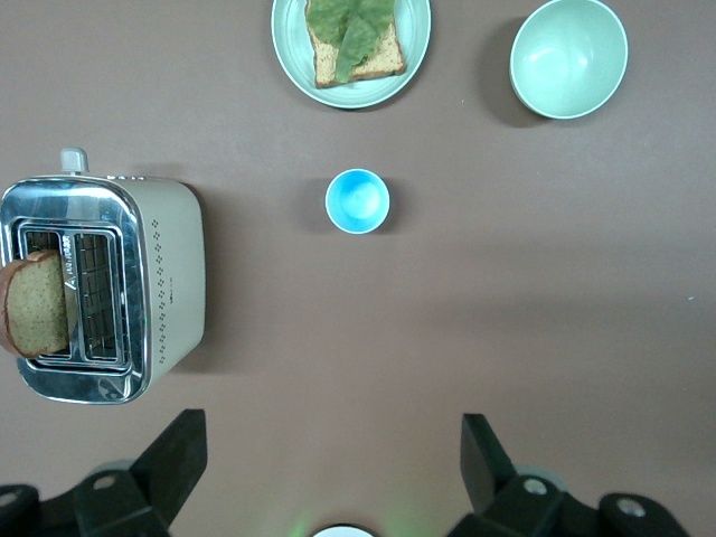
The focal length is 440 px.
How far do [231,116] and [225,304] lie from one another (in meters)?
0.265

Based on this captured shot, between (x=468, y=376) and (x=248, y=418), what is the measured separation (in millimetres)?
342

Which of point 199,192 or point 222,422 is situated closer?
point 199,192

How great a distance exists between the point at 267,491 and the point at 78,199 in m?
0.518

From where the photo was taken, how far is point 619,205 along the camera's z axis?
0.590 meters

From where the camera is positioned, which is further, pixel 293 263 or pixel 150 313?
pixel 293 263

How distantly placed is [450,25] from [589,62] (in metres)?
0.180

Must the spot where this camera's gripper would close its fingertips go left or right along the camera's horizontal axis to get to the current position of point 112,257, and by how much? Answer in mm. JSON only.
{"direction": "left", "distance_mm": 248}

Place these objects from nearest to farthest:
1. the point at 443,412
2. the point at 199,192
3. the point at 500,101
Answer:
the point at 500,101 < the point at 199,192 < the point at 443,412

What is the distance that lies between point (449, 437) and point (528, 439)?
0.398ft

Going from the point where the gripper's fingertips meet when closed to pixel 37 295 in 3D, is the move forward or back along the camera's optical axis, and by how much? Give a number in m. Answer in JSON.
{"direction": "forward", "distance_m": 0.269}

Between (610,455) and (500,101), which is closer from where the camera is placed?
(500,101)

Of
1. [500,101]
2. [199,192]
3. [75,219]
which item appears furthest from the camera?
[199,192]

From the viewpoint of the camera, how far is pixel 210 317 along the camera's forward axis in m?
0.641

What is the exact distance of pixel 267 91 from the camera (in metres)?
0.578

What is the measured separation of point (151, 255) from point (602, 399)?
64.8 cm

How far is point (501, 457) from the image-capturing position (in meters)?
0.120

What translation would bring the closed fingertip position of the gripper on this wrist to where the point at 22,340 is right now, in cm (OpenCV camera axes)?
(-32.6, 0.5, 26.3)

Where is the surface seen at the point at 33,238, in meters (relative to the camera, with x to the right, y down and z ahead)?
(-0.342, -0.036, 0.448)

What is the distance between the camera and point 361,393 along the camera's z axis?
0.656 meters

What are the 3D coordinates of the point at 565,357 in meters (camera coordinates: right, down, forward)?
(0.300, 0.124, 0.634)

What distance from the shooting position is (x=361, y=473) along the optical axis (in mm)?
682

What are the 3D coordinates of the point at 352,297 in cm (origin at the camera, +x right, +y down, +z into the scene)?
(-1.2, 3.4, 62.8)

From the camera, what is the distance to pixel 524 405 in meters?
0.650

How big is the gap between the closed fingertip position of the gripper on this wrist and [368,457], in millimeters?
559

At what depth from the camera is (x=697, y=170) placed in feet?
1.893

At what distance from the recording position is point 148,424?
2.228 ft
